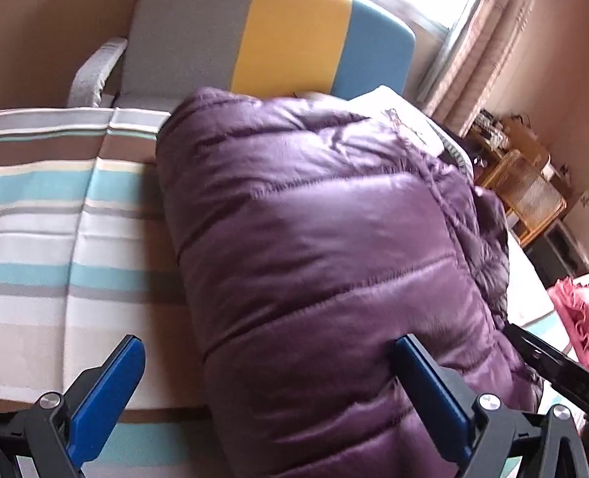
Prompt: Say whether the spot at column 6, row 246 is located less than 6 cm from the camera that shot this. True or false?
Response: false

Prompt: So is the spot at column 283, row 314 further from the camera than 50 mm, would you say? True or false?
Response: true

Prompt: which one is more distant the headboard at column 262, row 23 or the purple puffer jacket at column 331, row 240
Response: the headboard

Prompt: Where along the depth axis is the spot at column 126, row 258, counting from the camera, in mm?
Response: 182 mm

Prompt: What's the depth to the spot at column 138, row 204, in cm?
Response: 21.8 cm

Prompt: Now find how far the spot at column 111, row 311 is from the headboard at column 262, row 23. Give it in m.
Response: 1.023 m

